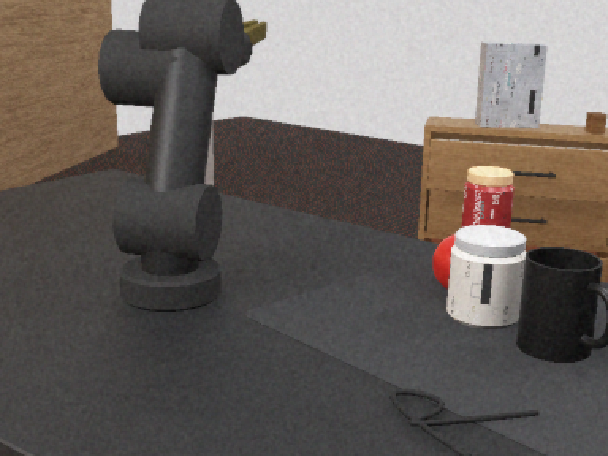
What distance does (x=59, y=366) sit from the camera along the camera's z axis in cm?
81.3

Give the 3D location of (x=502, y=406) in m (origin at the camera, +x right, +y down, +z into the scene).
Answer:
(0.177, 0.159, 0.738)

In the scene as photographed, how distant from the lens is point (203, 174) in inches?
38.07

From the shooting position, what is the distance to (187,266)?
0.96 metres

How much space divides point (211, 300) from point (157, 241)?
9.2cm

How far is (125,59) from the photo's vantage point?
96.8 cm

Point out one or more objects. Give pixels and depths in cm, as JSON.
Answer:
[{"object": "mug", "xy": [562, 304], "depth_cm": 80.7}, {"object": "jar", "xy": [486, 276], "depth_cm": 88.1}]

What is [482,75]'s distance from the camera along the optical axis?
2216 mm

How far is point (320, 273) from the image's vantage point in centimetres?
107.4

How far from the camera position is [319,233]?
1.24 m

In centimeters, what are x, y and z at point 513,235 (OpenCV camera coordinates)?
(23.0, 0.8, 91.0)

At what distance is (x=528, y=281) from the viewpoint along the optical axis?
830 mm
